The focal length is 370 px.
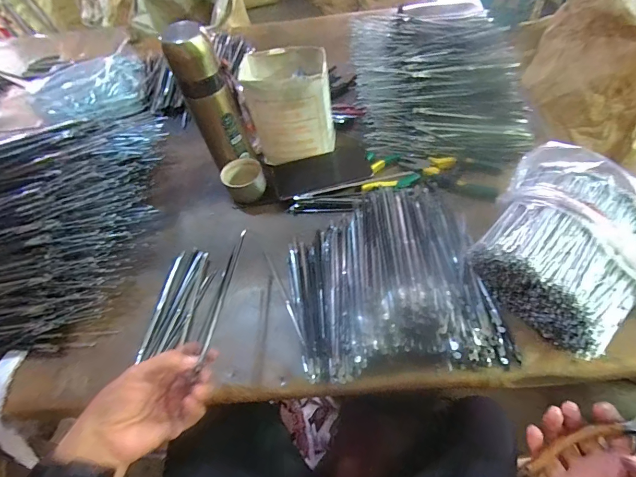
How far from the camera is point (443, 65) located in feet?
1.89

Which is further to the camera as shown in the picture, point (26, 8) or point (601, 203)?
point (26, 8)

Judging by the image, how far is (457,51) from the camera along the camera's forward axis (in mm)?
590

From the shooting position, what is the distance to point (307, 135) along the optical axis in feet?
1.91

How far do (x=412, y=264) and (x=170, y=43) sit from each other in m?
0.39

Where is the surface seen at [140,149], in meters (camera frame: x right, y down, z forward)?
(-0.289, -0.145, 0.624)

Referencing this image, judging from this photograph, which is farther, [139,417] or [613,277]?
[613,277]

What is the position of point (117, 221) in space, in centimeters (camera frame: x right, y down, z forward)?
(-27.8, -2.3, 53.4)

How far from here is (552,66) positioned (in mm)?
934

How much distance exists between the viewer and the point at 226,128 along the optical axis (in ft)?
1.81

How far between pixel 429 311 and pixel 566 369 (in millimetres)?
179

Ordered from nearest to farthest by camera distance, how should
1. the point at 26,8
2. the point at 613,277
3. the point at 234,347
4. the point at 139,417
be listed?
the point at 139,417, the point at 613,277, the point at 234,347, the point at 26,8

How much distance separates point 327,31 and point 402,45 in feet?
0.98

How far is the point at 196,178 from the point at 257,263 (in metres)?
0.22

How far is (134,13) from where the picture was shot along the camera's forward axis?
119.0 centimetres

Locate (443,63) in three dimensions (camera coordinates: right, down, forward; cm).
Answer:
(20.3, -28.1, 57.8)

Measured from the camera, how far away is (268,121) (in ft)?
1.83

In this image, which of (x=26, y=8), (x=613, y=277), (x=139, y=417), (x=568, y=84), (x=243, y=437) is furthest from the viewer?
(x=26, y=8)

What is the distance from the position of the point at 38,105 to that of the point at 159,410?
715 mm

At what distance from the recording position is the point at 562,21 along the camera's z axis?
0.90 meters

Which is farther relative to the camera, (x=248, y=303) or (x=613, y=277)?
(x=248, y=303)

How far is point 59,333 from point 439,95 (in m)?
0.64

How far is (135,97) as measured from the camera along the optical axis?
2.448ft
